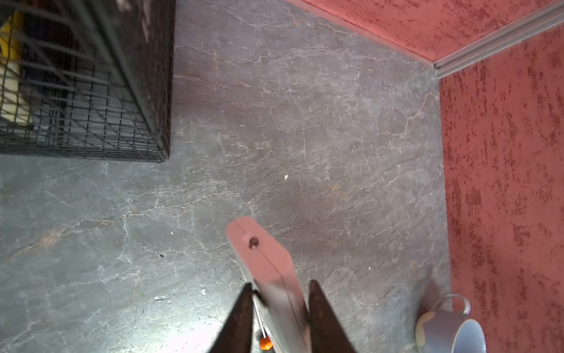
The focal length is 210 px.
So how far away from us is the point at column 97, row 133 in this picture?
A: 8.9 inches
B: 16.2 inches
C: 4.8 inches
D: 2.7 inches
A: 8.9 inches
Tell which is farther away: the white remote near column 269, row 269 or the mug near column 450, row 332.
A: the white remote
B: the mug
B: the mug
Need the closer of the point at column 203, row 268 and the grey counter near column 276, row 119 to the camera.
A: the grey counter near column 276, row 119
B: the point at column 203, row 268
B: the point at column 203, row 268
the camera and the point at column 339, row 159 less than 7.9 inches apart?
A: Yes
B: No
B: No
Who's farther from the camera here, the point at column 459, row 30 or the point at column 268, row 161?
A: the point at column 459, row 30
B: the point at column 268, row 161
A: the point at column 459, row 30
